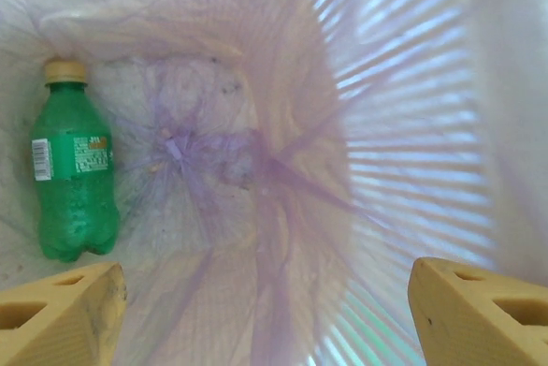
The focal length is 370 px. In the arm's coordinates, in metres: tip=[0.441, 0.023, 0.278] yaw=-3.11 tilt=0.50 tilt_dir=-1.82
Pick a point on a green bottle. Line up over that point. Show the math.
Green bottle: at (76, 168)
Where the gripper would land: (225, 187)
Offset right in the picture ≈ -0.118 m
Offset up in the picture ≈ 0.023 m
Picture right, in the arm's axes = (cos(yaw), sin(yaw)) = (cos(-3.11), sin(-3.11)) = (-1.000, -0.032)
Picture up, in the arm's axes = (-sin(yaw), cos(yaw)) = (0.032, -1.000)
Move = offset right · picture right + offset up · picture up = -0.118 · (-1.000, -0.032) + 0.023 · (0.032, -1.000) = (0.119, -0.019) m
Goal = tip + move = (0.441, 0.023) + (0.119, -0.019) = (0.560, 0.004) m
Distance to move = √(0.119² + (-0.019)²) = 0.121 m
Lined up already (within 0.02 m)? 0.121 ≥ 0.02, so no
